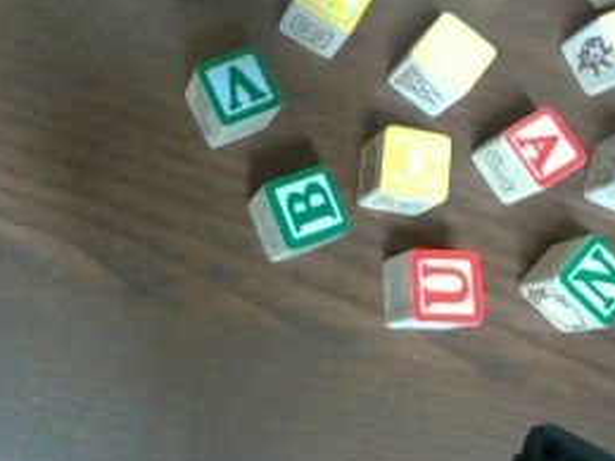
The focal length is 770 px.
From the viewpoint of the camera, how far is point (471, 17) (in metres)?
0.41

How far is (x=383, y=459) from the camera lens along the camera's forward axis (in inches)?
13.71

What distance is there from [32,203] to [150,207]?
5.3 centimetres

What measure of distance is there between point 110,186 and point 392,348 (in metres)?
0.14

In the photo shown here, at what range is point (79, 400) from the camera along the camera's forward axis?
31.4 cm

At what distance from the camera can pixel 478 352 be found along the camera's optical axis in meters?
0.37

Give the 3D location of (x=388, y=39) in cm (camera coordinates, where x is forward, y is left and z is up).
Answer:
(39.2, -3.7, 9.4)

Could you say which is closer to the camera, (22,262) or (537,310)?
(22,262)

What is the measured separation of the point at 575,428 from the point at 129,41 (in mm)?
266

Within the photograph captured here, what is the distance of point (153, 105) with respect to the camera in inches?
13.76

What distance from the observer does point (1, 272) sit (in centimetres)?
31.4

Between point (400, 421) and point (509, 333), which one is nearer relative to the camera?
point (400, 421)

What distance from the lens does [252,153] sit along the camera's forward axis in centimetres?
35.9

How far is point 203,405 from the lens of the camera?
32.9 centimetres

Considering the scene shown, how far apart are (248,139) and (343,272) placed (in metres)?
0.07

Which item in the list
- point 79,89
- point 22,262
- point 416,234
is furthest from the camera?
point 416,234

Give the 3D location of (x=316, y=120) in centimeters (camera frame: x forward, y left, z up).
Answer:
(37.2, -0.2, 5.2)

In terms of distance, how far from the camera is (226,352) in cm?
33.7

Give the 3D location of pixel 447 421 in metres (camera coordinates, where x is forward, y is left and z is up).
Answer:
(0.360, -0.057, -0.083)

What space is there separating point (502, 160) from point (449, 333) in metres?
0.08

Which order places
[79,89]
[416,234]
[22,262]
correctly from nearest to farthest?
[22,262] → [79,89] → [416,234]

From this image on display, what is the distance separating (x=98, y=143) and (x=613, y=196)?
0.24 metres

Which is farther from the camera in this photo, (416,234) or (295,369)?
(416,234)
